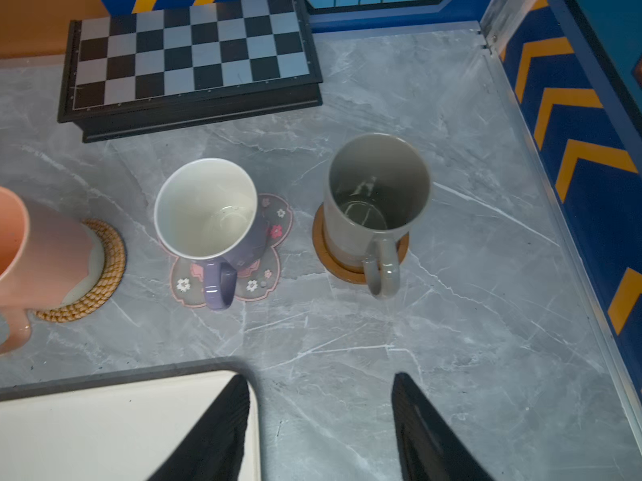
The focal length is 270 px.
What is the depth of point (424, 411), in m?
0.07
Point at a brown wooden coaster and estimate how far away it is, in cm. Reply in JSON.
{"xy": [70, 313], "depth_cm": 28.3}
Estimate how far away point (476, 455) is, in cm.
25.3
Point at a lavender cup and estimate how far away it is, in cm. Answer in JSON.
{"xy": [210, 219], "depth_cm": 30.9}
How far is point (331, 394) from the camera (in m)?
0.27
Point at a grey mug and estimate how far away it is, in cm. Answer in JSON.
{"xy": [378, 179], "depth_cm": 26.3}
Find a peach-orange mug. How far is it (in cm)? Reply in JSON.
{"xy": [22, 256], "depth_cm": 20.7}
